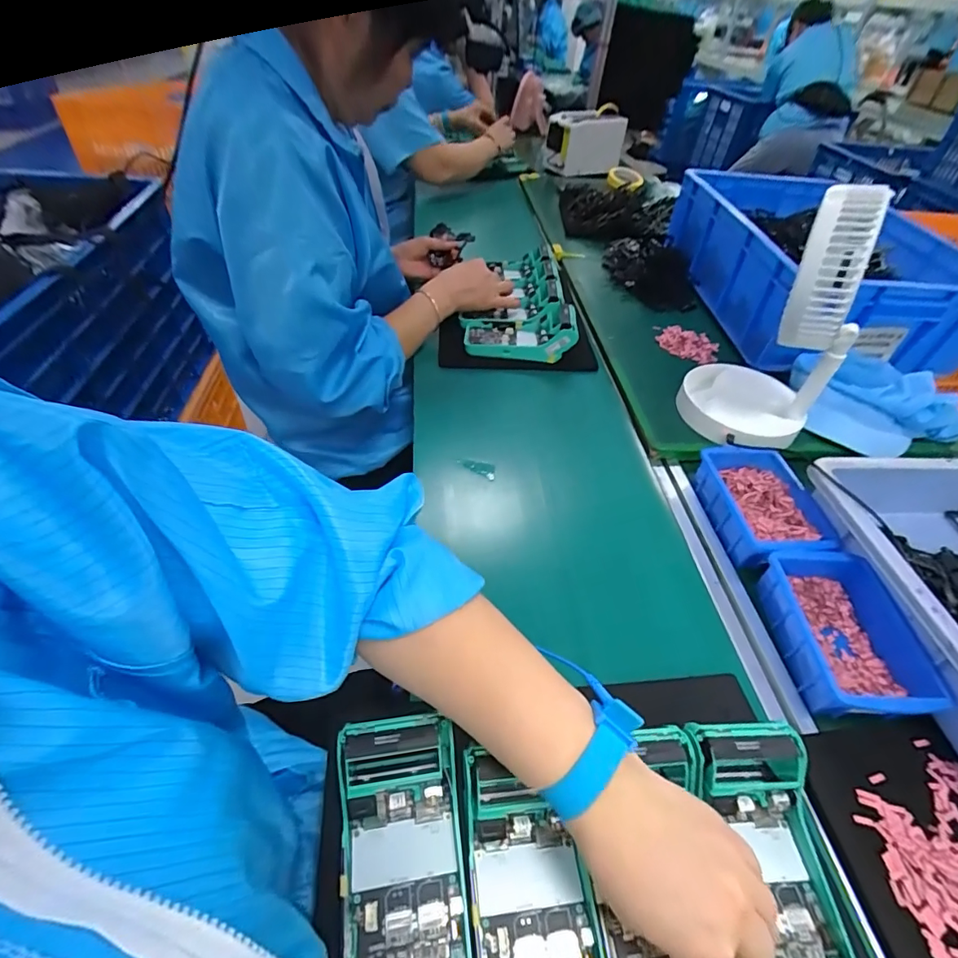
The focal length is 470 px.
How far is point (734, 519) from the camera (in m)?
0.52
